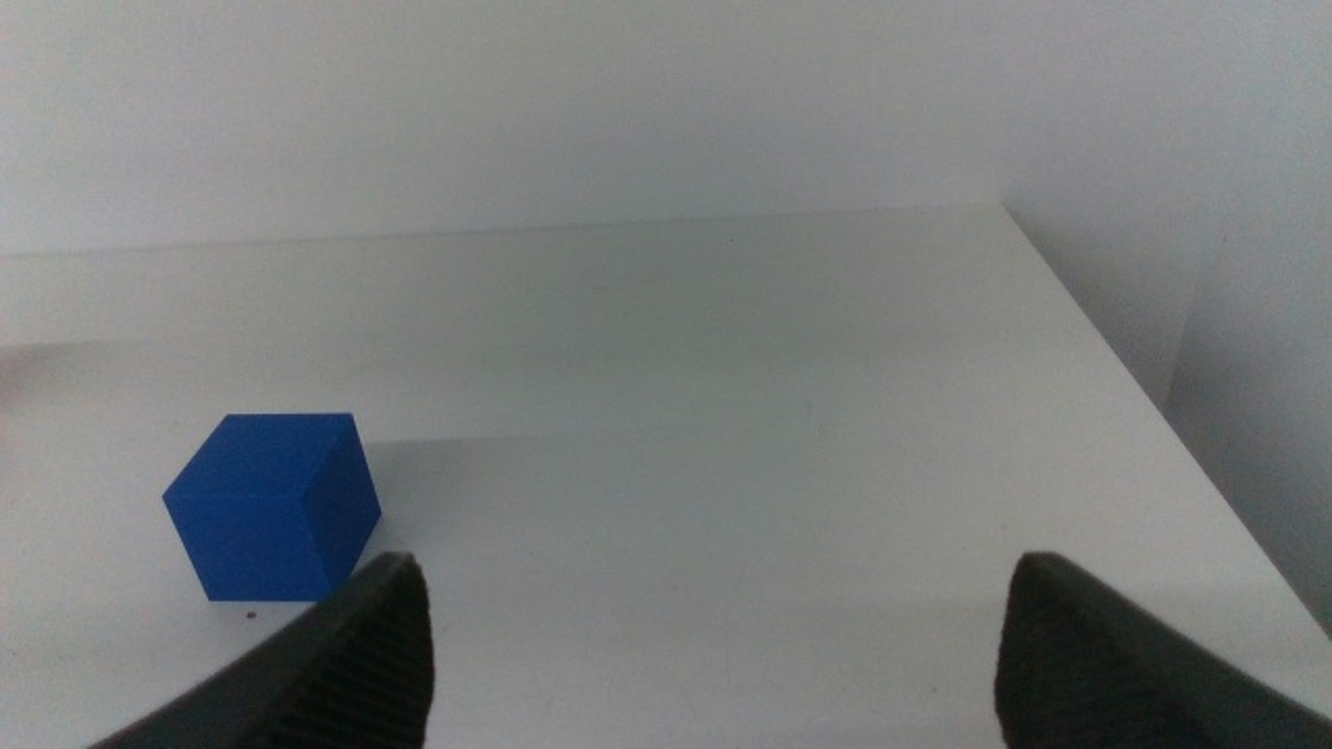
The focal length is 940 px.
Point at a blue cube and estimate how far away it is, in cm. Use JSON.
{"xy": [273, 506], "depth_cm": 31.7}
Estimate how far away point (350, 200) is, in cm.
62.3
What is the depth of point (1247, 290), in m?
0.59
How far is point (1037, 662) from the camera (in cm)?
10.8
